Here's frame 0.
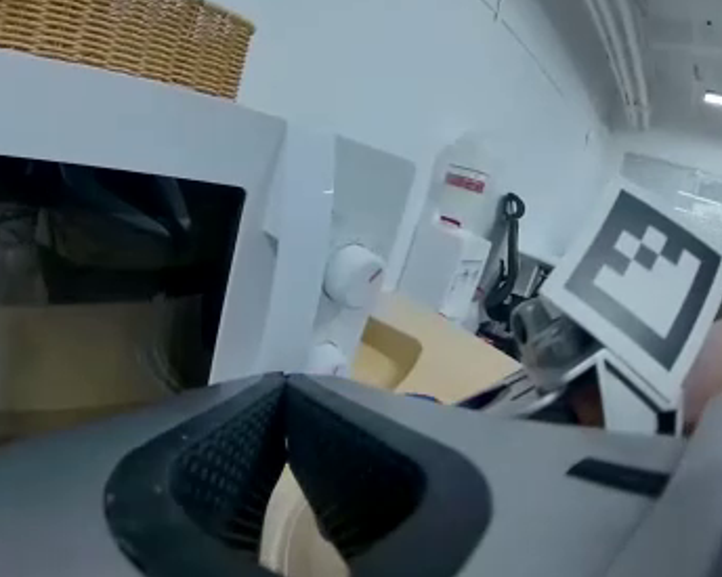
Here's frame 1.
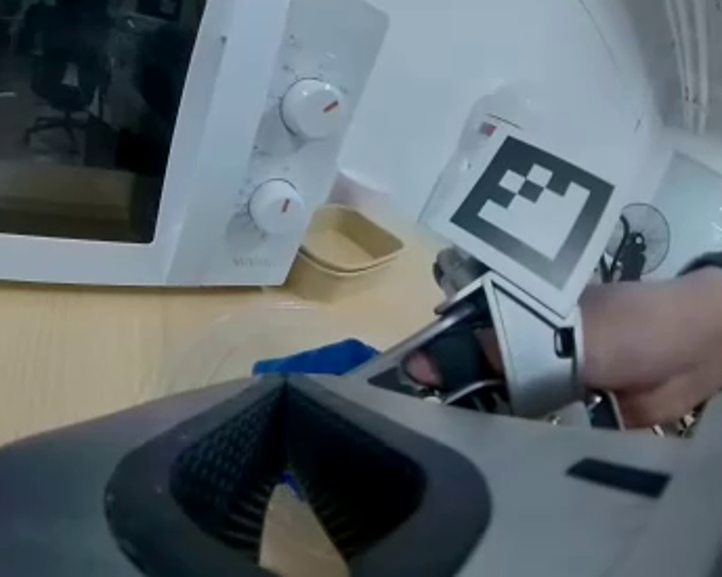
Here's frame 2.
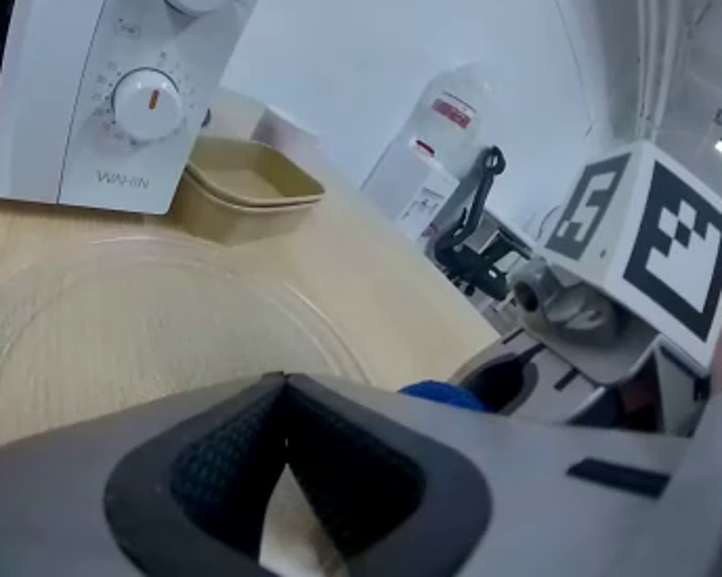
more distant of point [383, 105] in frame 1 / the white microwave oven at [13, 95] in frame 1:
point [383, 105] in frame 1
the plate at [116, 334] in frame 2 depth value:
5 inches
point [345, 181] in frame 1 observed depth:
17 inches
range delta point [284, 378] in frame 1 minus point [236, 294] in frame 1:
-6 inches
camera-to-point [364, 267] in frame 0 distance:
8 inches
